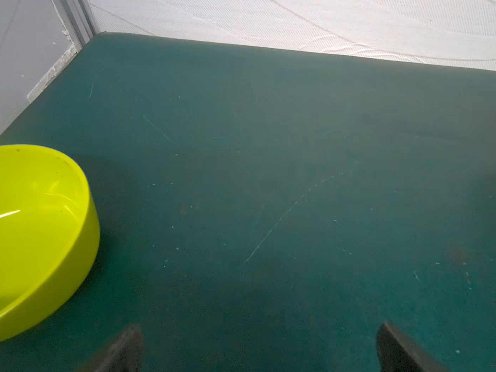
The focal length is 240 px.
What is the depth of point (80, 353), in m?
0.137
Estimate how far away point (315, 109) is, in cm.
28.1
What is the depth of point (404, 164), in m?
0.237
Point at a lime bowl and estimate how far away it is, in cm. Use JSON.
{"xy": [11, 225], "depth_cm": 17.6}
